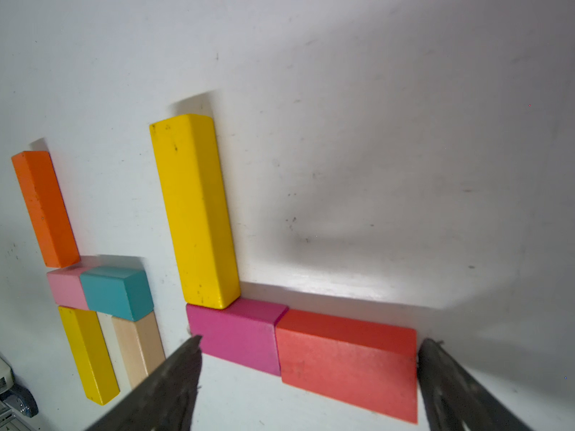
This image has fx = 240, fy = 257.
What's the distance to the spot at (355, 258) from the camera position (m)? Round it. Close to 0.10 m.
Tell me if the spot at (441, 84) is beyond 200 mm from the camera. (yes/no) no
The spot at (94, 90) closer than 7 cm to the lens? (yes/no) no
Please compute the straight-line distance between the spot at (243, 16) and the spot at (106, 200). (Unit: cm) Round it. The distance is about 15 cm.
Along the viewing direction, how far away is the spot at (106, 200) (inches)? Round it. Looks like 7 in.
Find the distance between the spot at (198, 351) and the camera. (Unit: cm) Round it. Close to 10 cm.
